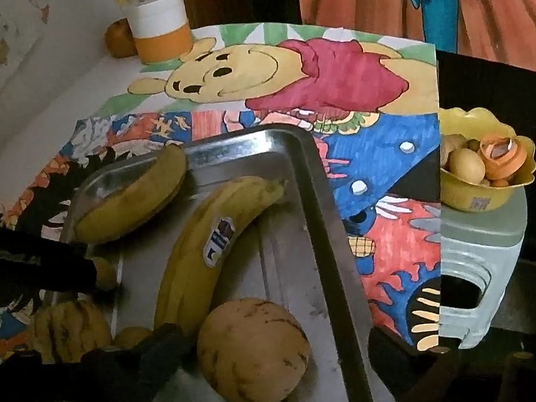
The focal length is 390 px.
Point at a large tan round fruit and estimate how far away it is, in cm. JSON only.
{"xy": [251, 347], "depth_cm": 15.8}
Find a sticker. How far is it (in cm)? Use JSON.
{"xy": [223, 233], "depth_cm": 22.7}
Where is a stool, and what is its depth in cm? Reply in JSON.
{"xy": [480, 245], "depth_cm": 57.9}
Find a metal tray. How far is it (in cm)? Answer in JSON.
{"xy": [294, 259], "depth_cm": 23.7}
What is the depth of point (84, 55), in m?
0.49
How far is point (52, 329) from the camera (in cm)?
17.3
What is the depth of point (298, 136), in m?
0.29
